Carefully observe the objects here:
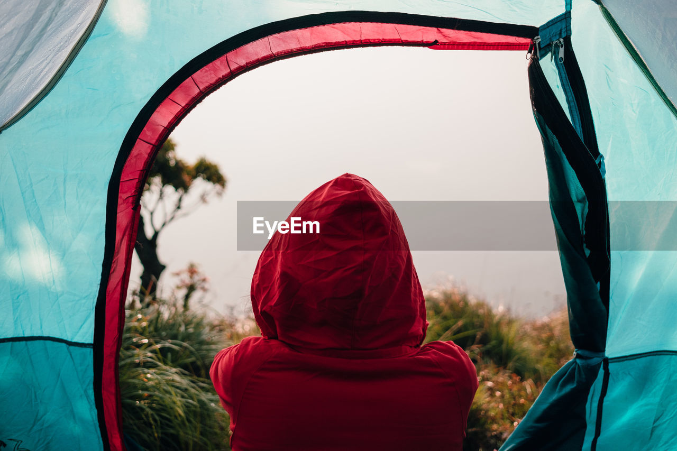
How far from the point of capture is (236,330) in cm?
355

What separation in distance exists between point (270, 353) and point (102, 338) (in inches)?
39.8

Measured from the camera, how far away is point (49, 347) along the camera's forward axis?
5.36 ft

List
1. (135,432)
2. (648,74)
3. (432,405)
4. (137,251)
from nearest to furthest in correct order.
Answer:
(432,405)
(648,74)
(135,432)
(137,251)

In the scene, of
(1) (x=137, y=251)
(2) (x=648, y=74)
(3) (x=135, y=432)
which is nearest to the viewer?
(2) (x=648, y=74)

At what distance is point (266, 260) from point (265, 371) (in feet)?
0.99

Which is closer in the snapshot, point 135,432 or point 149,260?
point 135,432

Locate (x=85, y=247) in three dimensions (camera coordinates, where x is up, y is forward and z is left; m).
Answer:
(-0.09, 1.63, 1.02)

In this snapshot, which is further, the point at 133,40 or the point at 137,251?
the point at 137,251

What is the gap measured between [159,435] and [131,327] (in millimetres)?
808

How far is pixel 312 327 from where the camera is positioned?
3.54 ft

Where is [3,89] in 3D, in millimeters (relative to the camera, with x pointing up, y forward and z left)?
(489, 1451, 1199)

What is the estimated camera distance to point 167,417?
233cm

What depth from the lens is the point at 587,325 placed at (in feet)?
4.85

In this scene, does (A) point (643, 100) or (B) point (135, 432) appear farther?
(B) point (135, 432)

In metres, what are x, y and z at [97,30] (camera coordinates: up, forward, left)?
(0.74, 1.54, 0.92)

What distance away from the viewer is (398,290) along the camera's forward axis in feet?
3.59

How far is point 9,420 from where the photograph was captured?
5.15ft

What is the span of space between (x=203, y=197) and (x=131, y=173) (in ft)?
8.03

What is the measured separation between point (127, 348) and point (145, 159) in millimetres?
1426

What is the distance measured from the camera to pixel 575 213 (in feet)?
4.76

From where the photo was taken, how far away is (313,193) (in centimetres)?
115

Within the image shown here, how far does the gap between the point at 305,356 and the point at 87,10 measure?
4.84ft
